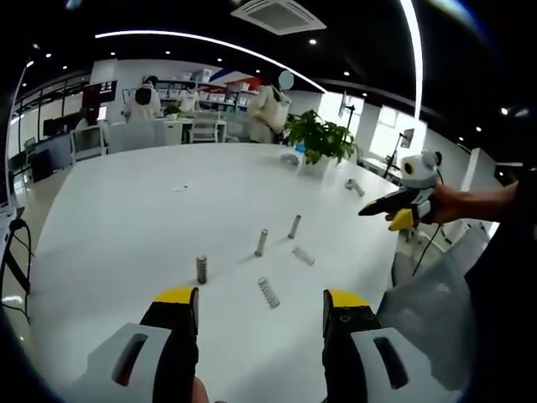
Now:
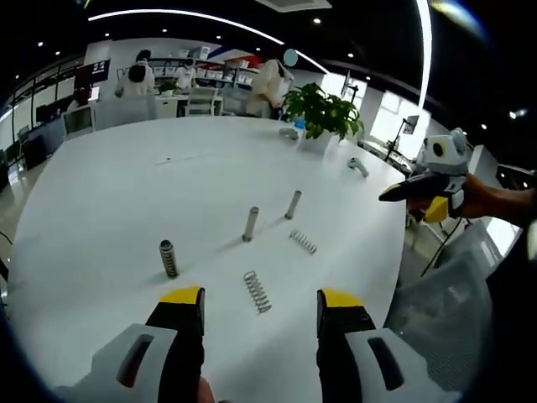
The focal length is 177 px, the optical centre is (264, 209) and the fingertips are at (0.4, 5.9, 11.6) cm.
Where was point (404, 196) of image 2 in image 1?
[382, 209]
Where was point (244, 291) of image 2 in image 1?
[258, 294]
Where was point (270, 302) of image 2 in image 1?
[279, 299]
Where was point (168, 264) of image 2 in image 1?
[201, 272]
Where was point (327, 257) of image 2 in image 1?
[325, 267]
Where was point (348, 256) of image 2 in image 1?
[342, 266]
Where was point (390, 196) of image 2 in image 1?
[369, 211]
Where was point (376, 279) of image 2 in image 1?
[367, 283]
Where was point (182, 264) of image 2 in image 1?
[209, 273]
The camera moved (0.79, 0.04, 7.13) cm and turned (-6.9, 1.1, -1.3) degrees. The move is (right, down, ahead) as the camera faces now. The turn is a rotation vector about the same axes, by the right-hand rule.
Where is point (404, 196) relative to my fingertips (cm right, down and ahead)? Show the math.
Match in image 1: (382, 209)
Lens distortion: too large to triangulate
Depth by eye ≈ 22.7 cm
Right of the camera ≈ 23.5 cm
Down from the camera ≈ -2.2 cm
Offset = (right, down, depth) - fingertips = (23.5, -2.2, 22.7) - (0.4, 5.9, 11.6) = (23.1, -8.1, 11.1) cm
Between the fingers? no
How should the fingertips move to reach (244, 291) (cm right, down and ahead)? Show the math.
Match in image 1: (258, 294)
Lens distortion: too large to triangulate
Depth by eye ≈ 19.9 cm
Right of the camera ≈ -2.4 cm
Down from the camera ≈ 10.1 cm
Offset = (right, down, depth) - fingertips = (-2.4, 10.1, 19.9) - (0.4, 5.9, 11.6) = (-2.8, 4.2, 8.3) cm
Between the fingers? no
